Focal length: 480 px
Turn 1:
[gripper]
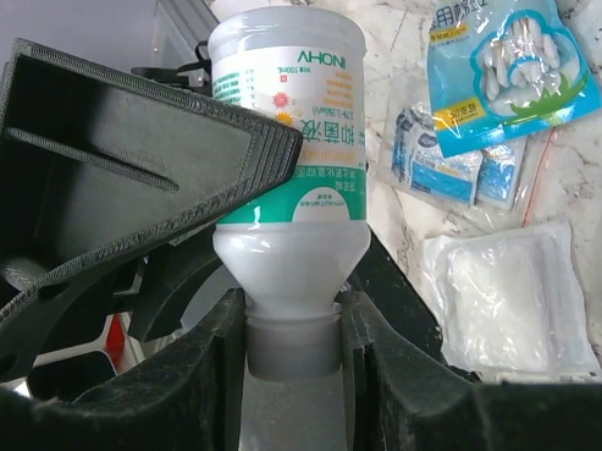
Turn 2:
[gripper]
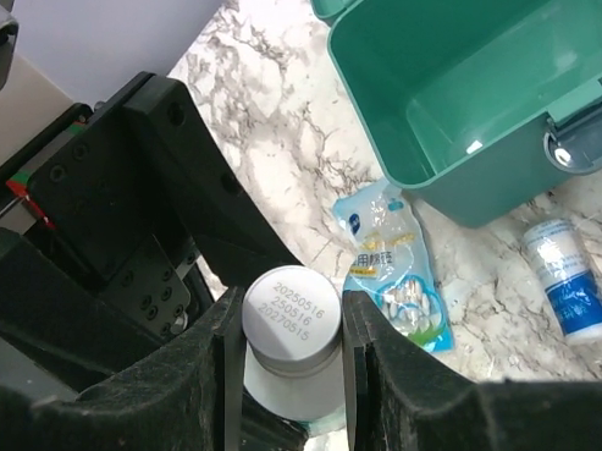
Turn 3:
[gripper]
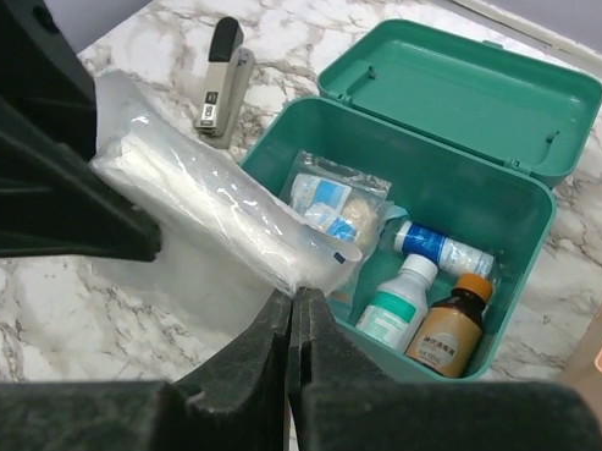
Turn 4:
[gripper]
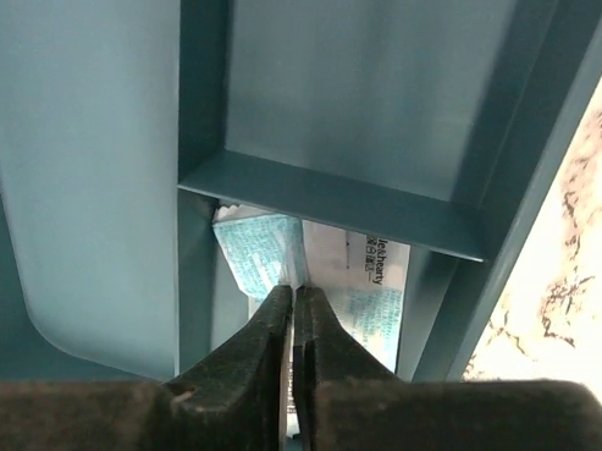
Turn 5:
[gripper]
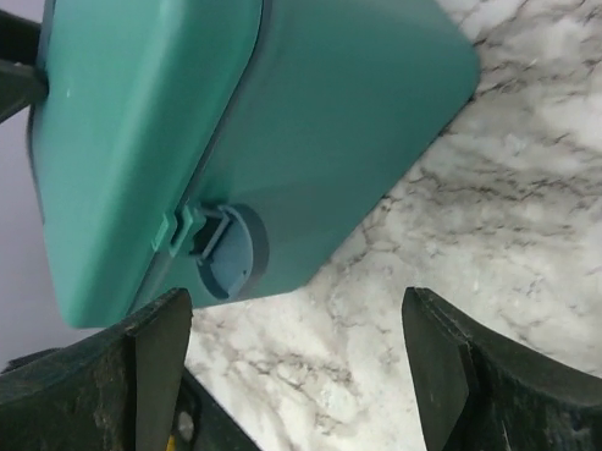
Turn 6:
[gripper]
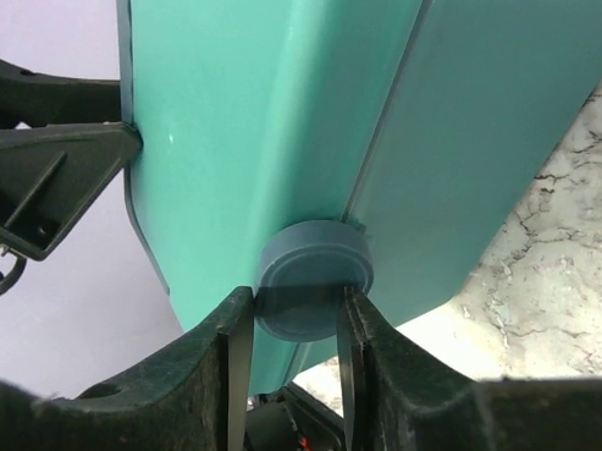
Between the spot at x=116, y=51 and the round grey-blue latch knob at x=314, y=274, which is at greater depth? The spot at x=116, y=51
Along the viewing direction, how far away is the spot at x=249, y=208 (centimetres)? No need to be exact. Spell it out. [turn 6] Fifteen centimetres
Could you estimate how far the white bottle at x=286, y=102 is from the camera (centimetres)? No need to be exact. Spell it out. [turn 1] Eleven centimetres
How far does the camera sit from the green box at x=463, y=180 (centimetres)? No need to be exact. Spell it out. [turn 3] Thirty-six centimetres
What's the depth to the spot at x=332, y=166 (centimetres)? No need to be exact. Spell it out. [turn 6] Thirteen centimetres
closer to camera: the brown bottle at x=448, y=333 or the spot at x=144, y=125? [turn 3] The spot at x=144, y=125
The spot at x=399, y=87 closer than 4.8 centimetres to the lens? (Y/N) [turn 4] N
